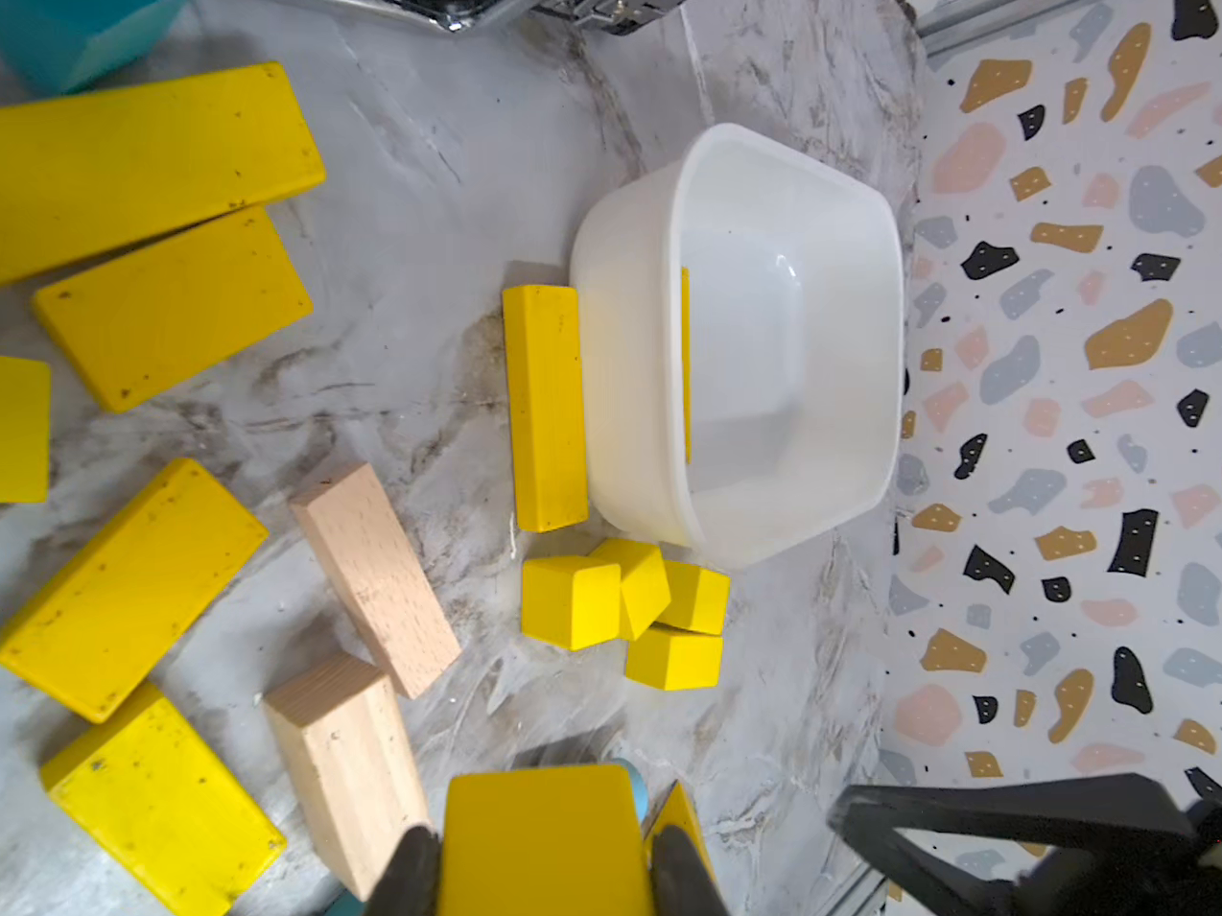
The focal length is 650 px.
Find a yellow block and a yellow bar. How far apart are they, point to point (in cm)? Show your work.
Yellow block: pixel (541, 902), depth ≈ 8.2 cm
Yellow bar: pixel (543, 406), depth ≈ 25.3 cm
Offset across the image ≈ 8.1 cm
Depth offset = 25.3 − 8.2 = 17.1 cm
Straight-line distance = √(offset across the image² + depth offset²) = √(8.1² + 17.1²) = 18.9 cm
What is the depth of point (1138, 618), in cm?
53.8
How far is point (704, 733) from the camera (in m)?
0.39
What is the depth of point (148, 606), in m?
0.16
